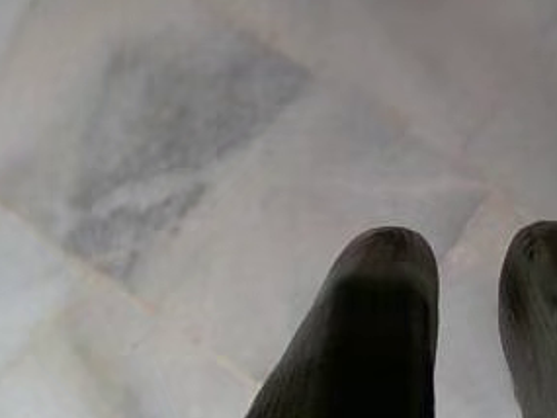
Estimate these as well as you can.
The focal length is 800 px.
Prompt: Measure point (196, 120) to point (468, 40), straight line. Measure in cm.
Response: Around 24.8cm.

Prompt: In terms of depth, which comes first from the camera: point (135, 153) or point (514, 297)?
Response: Point (514, 297).

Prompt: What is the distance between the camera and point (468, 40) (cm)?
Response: Around 65.7cm.

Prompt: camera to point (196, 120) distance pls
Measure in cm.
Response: Around 71.9cm.

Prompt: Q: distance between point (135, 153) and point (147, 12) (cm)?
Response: Around 12.9cm.

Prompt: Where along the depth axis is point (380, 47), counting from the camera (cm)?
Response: Around 67.8cm.

